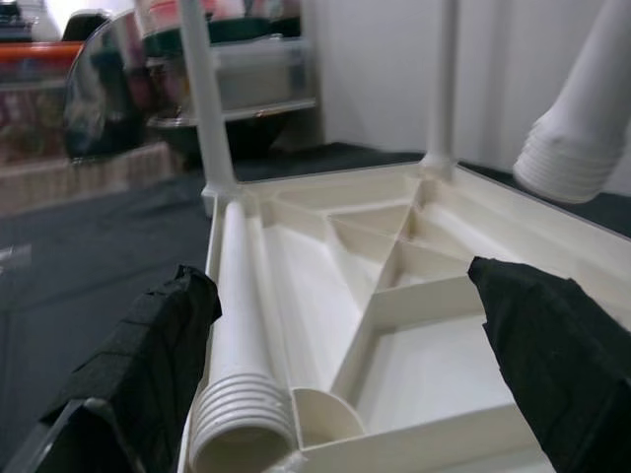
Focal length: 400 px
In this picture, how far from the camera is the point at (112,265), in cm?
45.2
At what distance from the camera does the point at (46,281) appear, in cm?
43.1
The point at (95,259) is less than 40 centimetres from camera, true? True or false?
false
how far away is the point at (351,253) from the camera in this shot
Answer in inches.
15.3
